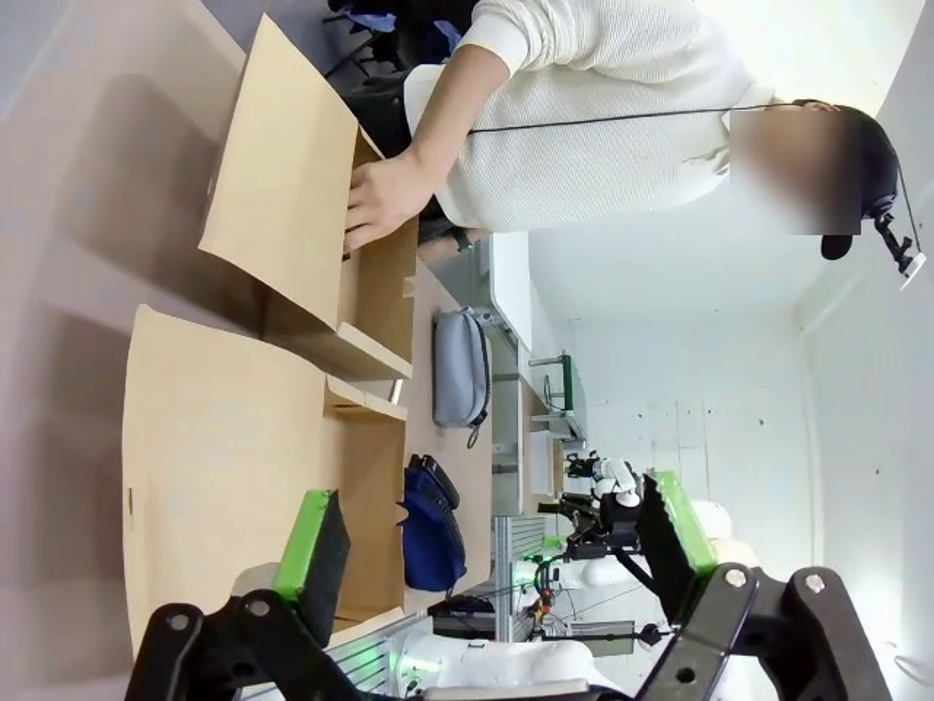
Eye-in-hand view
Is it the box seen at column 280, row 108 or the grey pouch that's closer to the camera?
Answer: box
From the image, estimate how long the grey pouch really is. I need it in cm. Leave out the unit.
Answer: 21.6
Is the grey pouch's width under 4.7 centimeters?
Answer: no
